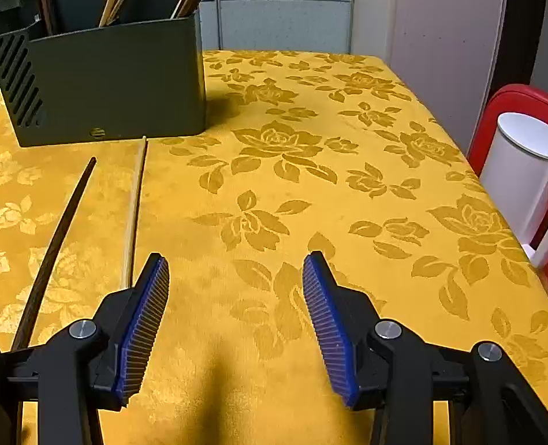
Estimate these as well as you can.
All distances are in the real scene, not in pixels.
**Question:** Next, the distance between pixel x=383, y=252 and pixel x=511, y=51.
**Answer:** approximately 186.3 cm

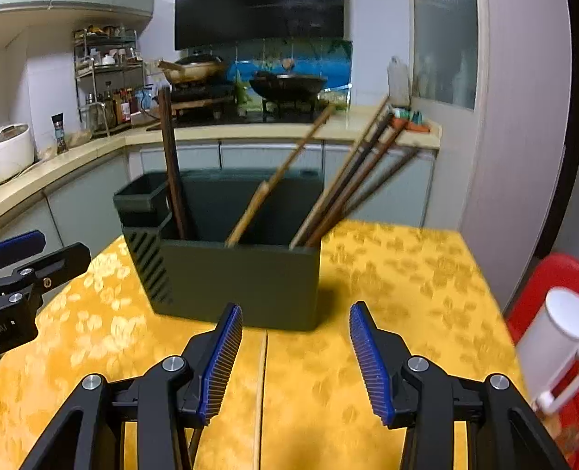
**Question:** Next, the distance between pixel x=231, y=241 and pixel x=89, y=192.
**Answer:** approximately 91.6 cm

